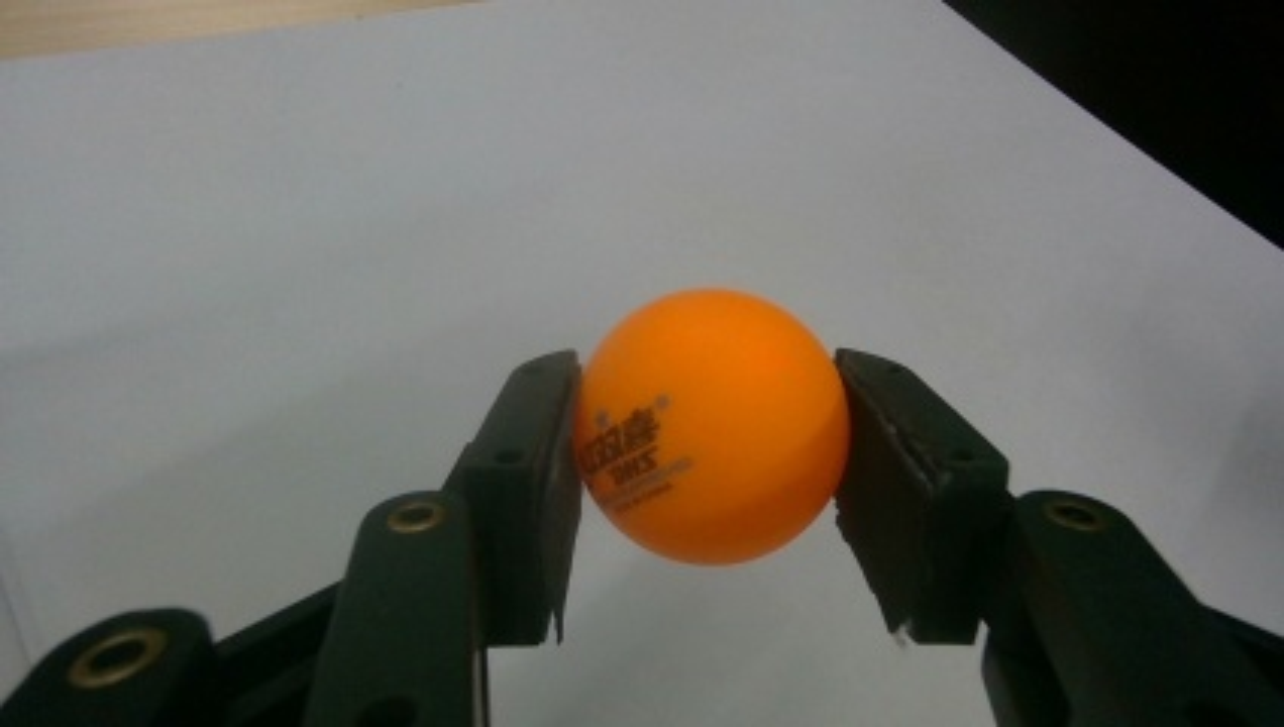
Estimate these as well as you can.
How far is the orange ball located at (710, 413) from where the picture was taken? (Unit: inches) Somewhere near 2.8 in.
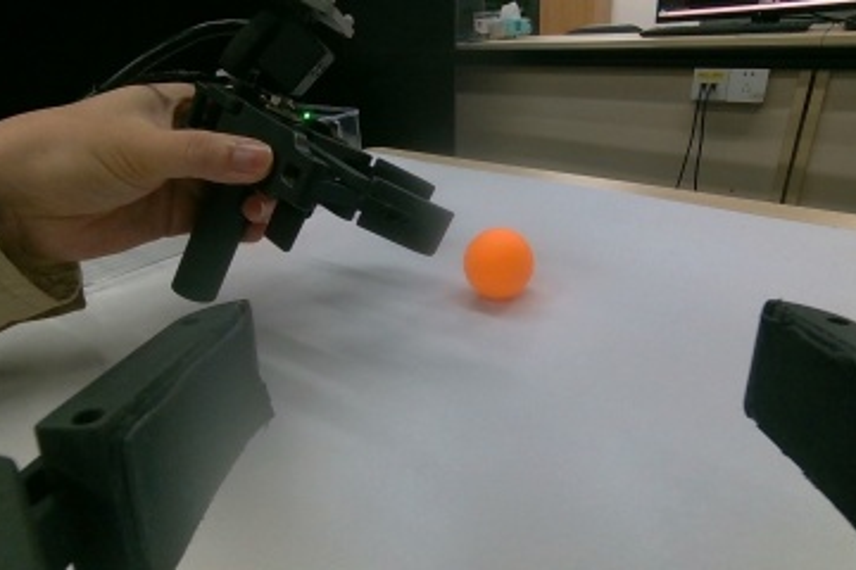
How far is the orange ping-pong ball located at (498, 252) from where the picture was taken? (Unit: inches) Somewhere near 11.0 in.
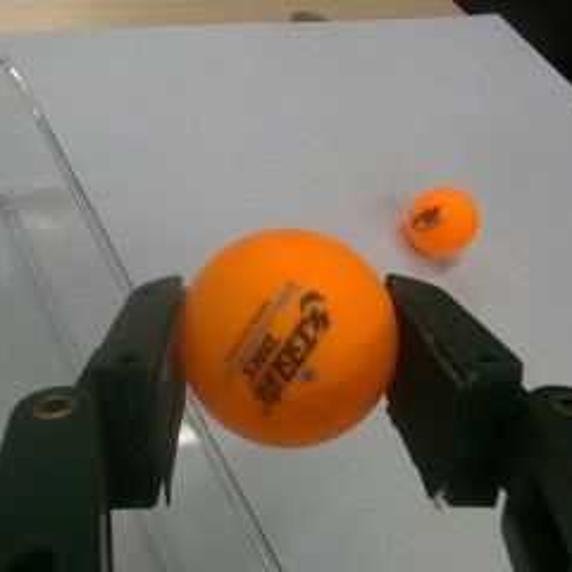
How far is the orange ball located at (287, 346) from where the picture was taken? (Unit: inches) Somewhere near 2.7 in.
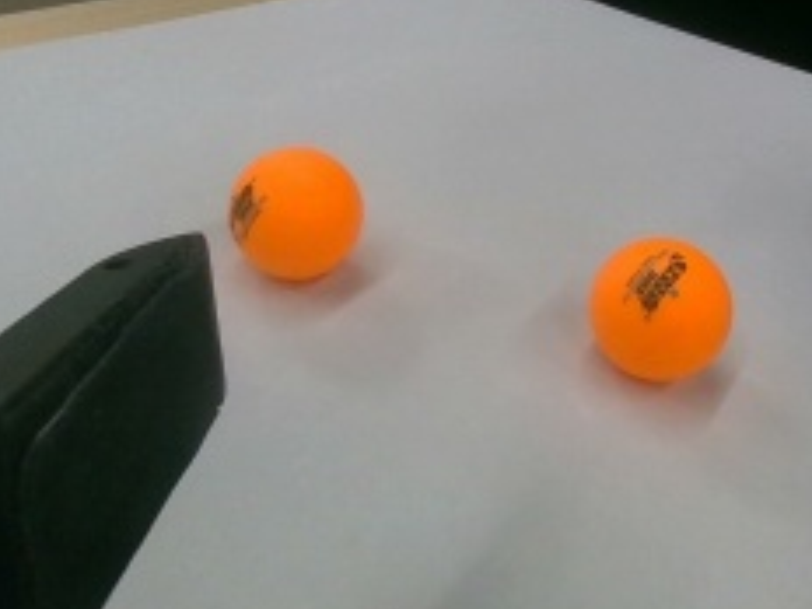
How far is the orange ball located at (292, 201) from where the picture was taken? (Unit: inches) Somewhere near 8.4 in.
